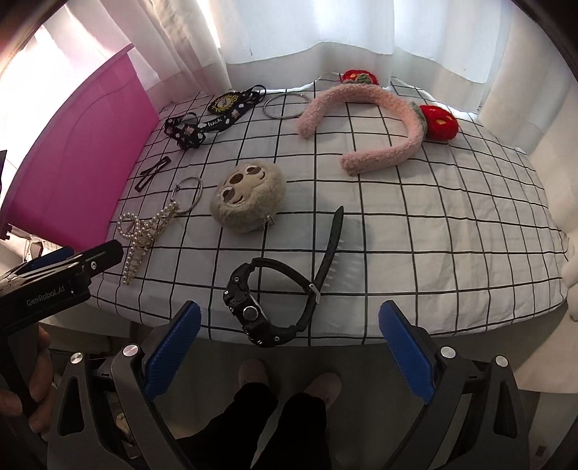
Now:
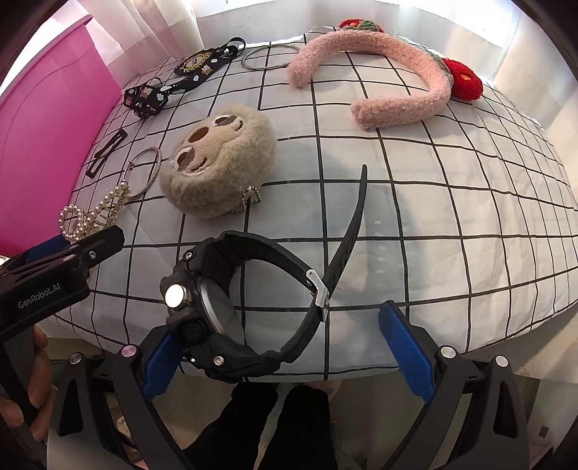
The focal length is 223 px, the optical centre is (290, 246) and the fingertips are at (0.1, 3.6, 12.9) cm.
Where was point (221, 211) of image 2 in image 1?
[250, 229]
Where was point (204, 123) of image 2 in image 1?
[239, 169]
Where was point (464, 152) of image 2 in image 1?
[427, 188]
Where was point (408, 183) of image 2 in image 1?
[375, 214]
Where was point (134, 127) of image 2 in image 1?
[176, 155]
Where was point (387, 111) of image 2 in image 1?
[364, 161]
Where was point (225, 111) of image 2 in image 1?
[253, 162]
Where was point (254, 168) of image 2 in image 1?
[271, 204]
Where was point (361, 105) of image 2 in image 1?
[346, 158]
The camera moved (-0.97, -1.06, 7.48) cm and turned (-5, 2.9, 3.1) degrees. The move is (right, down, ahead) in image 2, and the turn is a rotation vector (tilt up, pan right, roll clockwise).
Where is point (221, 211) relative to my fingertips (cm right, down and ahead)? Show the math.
Match in image 1: (250, 229)
Lens distortion: too large to triangulate
Depth by eye: about 12.1 cm
Right of the camera: about -3.9 cm
Down from the camera: about -2.0 cm
From the fingertips = (right, down, depth) - fingertips = (-3.9, -2.0, 12.1) - (0.1, 3.6, 12.9) = (-4.0, -5.6, -0.8) cm
Between the fingers? no
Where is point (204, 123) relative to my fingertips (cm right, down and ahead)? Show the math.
Match in image 1: (239, 169)
Lens distortion: too large to triangulate
Depth by eye: about 11.4 cm
Right of the camera: about -5.3 cm
Down from the camera: about -7.6 cm
From the fingertips = (right, down, depth) - fingertips = (-5.3, -7.6, 11.4) - (0.1, 3.6, 12.9) = (-5.4, -11.2, -1.5) cm
Between the fingers? no
